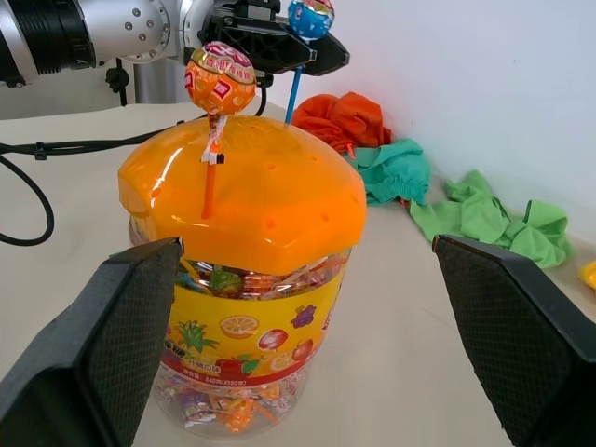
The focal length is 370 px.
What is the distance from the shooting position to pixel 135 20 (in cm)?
28.1

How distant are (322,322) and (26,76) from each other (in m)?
0.27

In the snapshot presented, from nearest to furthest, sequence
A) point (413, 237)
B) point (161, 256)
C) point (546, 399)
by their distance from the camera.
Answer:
point (546, 399) → point (161, 256) → point (413, 237)

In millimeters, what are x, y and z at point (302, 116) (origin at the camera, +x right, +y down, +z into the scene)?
(24, -231, 799)

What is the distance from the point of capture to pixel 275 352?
222mm

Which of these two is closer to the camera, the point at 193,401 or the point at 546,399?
the point at 546,399

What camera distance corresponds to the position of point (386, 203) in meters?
0.64

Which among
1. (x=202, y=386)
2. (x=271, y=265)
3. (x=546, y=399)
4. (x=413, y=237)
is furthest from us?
(x=413, y=237)

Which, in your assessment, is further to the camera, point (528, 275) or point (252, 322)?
point (252, 322)

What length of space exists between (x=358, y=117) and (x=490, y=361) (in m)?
0.71

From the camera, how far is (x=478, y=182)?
0.70m

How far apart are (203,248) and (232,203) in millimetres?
25

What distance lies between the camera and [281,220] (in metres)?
0.17

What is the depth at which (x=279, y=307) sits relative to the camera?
19.8cm

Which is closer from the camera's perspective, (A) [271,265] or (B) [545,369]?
(B) [545,369]

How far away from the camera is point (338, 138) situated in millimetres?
734

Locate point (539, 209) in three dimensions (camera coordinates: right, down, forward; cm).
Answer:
(40.3, -2.3, 58.9)

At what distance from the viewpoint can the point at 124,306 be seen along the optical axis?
0.217 feet

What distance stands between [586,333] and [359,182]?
16.8 cm

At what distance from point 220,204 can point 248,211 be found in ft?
0.04

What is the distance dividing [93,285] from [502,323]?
7.9 centimetres

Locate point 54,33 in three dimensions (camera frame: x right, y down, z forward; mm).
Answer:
(-166, -134, 256)

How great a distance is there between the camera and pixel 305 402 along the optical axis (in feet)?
1.04
